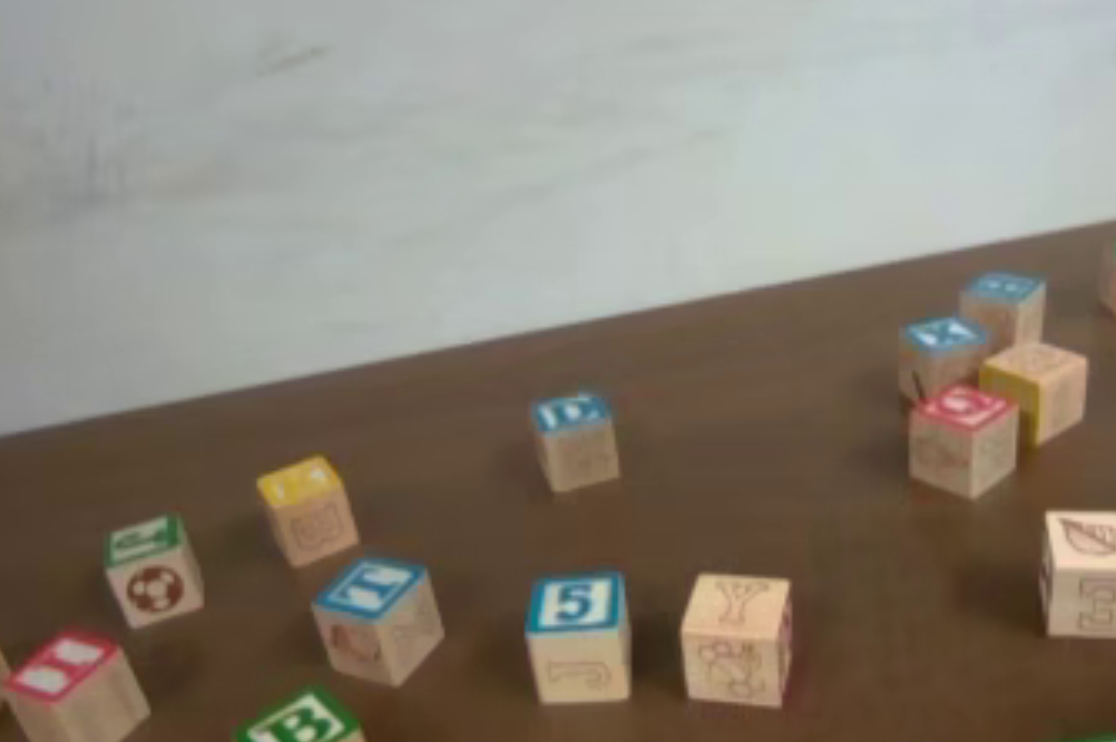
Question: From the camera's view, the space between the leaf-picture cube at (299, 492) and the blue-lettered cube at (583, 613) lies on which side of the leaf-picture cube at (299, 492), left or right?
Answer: Right.

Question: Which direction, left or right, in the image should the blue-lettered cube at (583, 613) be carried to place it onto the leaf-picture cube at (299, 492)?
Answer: Left.

